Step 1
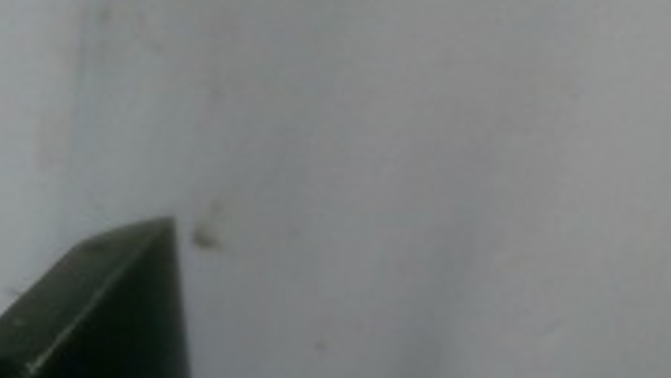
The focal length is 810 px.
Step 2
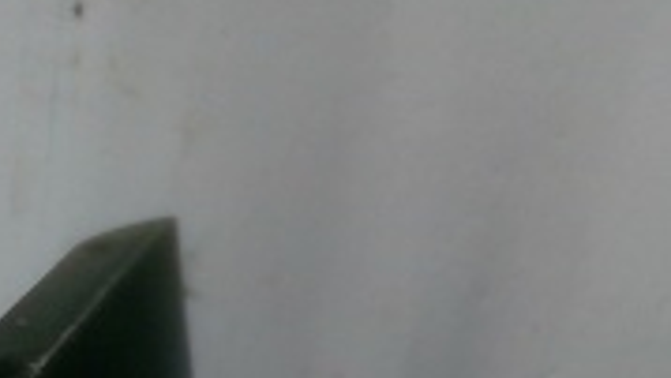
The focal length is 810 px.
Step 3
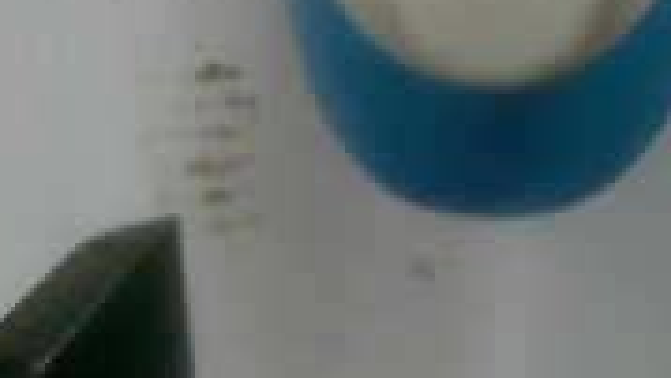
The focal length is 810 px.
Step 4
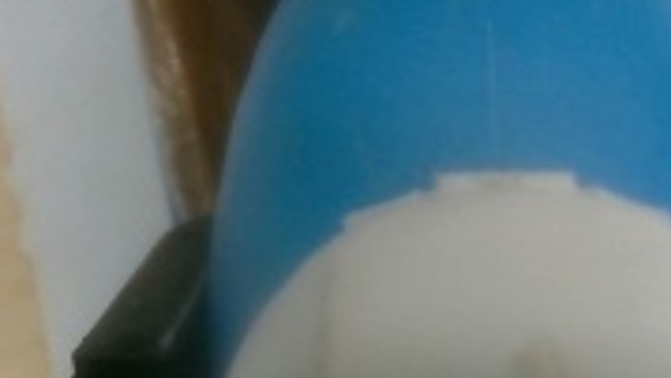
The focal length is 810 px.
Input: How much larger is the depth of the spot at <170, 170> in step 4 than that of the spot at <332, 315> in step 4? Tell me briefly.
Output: It's 0.074 m farther away.
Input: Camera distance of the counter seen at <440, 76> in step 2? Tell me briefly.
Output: 0.198 m from the camera.
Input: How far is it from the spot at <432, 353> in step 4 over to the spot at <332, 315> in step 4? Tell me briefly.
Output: roughly 0.008 m
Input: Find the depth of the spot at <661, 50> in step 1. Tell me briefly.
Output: Approximately 0.199 m.
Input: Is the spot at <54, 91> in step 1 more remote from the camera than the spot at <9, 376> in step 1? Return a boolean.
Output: true
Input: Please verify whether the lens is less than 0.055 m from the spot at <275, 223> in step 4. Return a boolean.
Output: false
